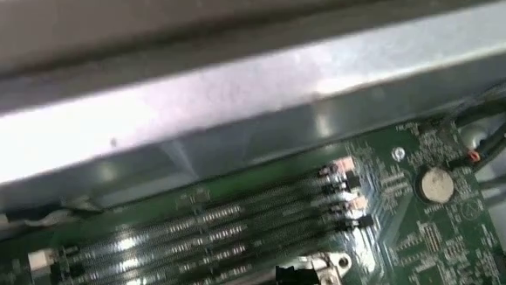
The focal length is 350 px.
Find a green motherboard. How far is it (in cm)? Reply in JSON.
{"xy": [429, 260], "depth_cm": 19.6}
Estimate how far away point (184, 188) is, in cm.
18.2
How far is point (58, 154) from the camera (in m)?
0.035
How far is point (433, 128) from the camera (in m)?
0.210
